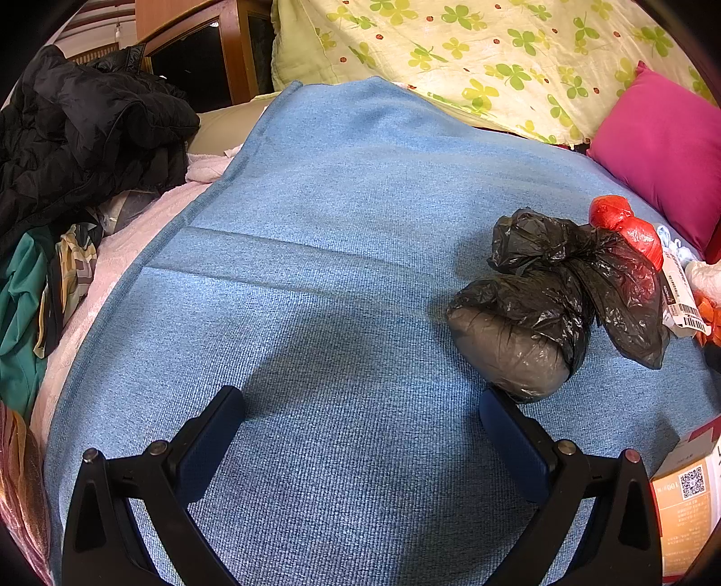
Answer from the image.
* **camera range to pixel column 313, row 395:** 4.2 in.
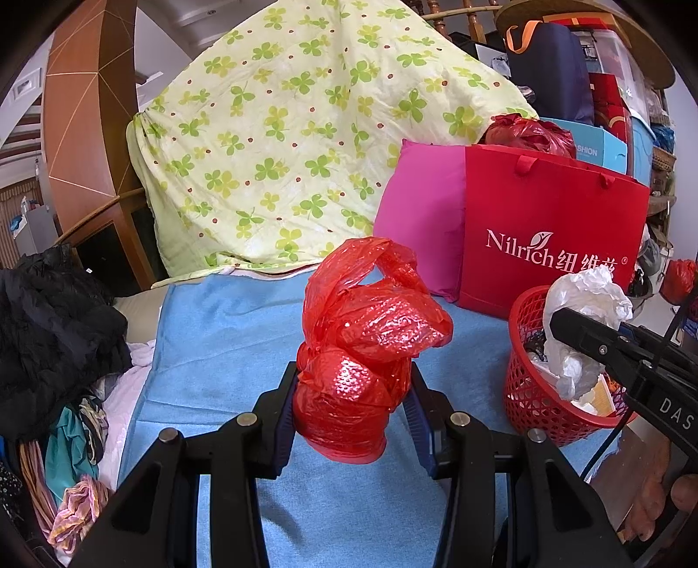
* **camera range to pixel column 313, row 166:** 36.8 in.
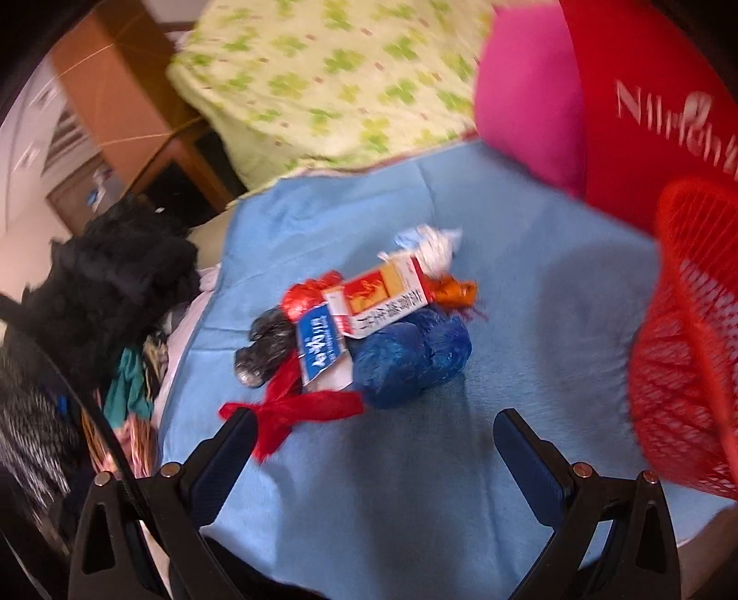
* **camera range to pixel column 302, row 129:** 27.0 in.
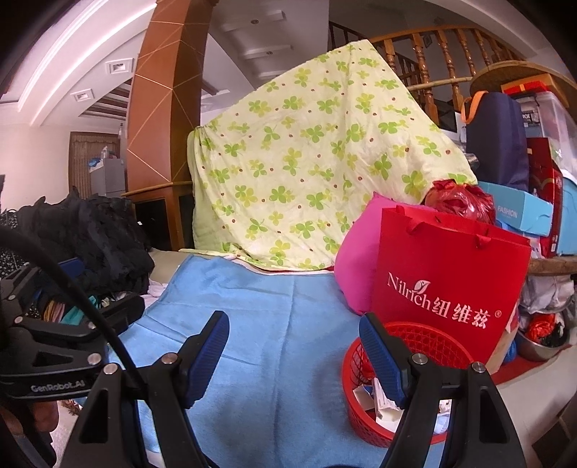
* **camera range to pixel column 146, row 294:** 31.0 in.
